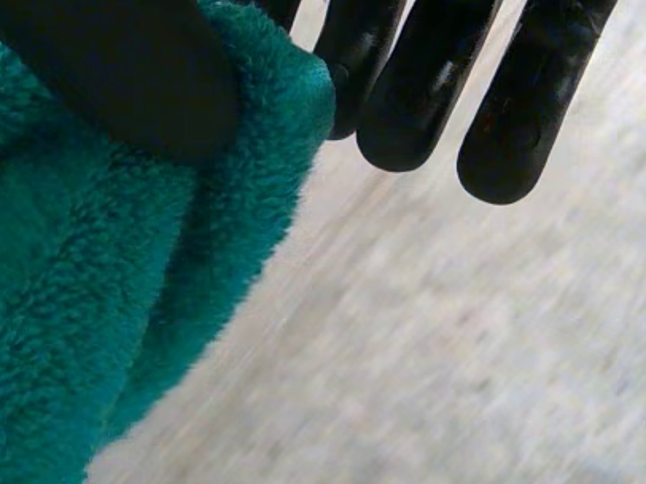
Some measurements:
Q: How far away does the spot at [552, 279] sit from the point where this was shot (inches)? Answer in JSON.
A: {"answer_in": 22}
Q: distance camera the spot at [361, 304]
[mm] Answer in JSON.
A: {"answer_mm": 569}
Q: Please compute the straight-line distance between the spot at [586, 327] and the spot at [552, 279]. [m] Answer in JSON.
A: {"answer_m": 0.05}
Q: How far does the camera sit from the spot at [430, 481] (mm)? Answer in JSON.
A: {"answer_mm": 515}
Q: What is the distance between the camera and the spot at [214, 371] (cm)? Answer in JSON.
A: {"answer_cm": 56}
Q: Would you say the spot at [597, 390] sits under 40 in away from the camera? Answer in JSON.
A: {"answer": true}
